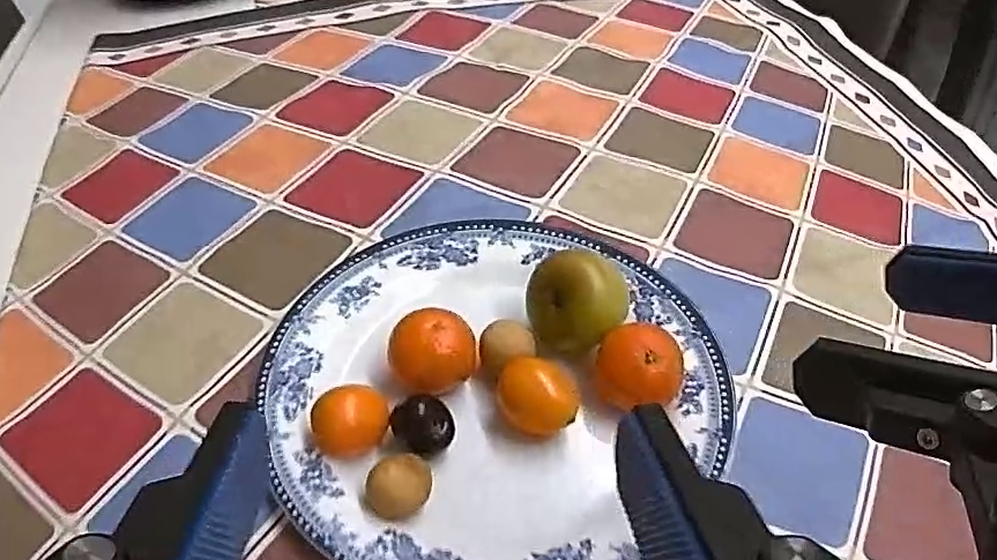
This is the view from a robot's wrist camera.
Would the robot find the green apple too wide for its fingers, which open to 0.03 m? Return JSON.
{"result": true}
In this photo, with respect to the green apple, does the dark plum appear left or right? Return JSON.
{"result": "left"}
